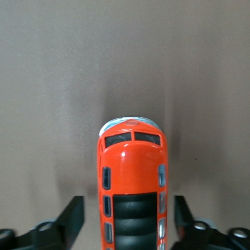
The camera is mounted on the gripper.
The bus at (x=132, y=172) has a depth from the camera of twelve centimetres.
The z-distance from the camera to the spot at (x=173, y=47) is seventeen centimetres.
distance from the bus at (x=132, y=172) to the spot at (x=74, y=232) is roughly six centimetres
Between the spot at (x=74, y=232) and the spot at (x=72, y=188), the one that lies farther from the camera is the spot at (x=72, y=188).
